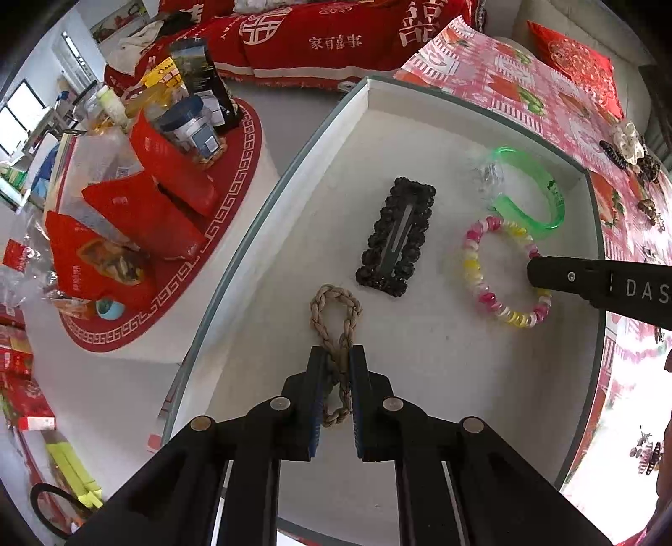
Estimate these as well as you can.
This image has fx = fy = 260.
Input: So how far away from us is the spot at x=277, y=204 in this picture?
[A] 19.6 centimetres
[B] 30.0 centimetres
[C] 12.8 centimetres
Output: [C]
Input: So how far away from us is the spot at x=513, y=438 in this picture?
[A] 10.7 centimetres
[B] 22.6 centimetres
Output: [A]
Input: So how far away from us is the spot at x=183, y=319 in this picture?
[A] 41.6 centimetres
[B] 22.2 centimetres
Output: [A]
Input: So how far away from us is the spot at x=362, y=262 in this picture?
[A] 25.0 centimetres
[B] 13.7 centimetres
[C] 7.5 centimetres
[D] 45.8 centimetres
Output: [B]
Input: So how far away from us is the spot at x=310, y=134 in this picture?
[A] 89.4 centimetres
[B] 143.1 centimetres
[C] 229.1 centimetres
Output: [A]
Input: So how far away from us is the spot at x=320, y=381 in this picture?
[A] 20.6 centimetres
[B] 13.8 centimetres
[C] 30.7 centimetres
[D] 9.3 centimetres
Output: [D]
